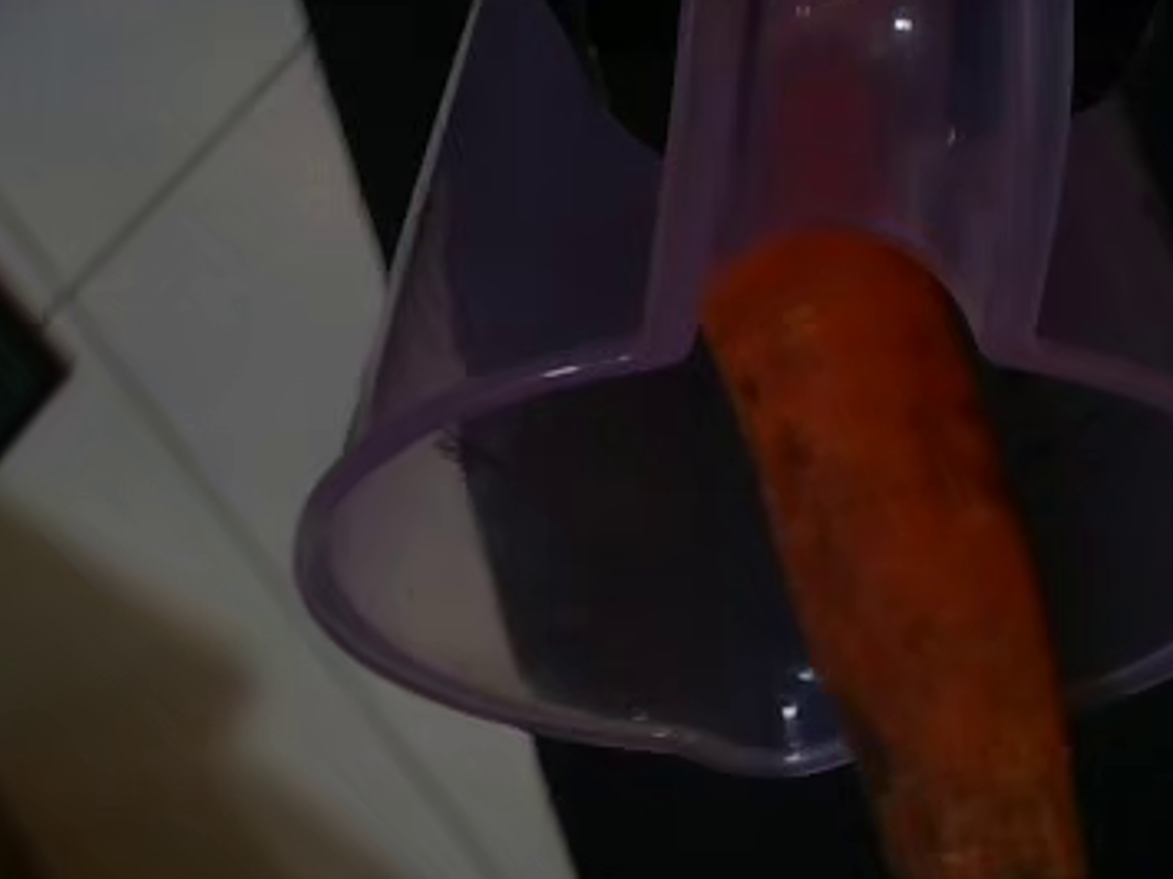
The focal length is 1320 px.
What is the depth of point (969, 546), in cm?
10.8
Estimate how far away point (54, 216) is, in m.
0.855
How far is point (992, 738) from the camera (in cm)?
11.1
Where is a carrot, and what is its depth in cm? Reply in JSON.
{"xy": [983, 874], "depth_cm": 11.1}
